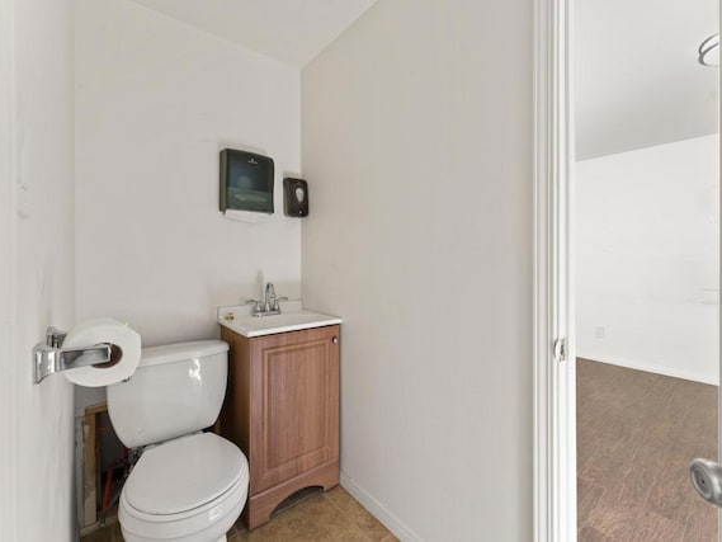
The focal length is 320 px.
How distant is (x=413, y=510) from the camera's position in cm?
138

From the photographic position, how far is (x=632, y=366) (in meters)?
3.59

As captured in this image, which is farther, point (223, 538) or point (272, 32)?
point (272, 32)

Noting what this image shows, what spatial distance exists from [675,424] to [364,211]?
274 cm

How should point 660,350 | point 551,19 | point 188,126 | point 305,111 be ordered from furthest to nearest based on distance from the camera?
1. point 660,350
2. point 305,111
3. point 188,126
4. point 551,19

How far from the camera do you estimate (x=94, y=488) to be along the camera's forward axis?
1443mm

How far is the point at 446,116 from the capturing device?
1248 mm

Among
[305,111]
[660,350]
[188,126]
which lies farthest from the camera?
[660,350]

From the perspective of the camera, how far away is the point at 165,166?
5.45 ft

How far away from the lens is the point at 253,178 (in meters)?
1.87

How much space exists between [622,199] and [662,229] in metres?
0.50

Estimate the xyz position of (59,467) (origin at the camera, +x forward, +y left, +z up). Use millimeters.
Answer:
(853, 806, -524)

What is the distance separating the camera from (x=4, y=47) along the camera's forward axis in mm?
322

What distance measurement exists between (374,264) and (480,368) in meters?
0.67

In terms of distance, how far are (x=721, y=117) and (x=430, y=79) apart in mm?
1022

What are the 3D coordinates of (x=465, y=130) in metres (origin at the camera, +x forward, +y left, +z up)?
(1.19, -0.38, 0.52)

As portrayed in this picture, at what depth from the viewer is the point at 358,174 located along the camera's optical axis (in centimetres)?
168

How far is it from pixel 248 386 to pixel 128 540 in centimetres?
61

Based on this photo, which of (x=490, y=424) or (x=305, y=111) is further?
(x=305, y=111)

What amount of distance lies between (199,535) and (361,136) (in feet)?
5.73

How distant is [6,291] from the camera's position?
1.06 feet

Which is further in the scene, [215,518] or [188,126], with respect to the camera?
[188,126]

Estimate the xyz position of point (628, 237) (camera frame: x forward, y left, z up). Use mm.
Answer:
(3552, -2940, 366)
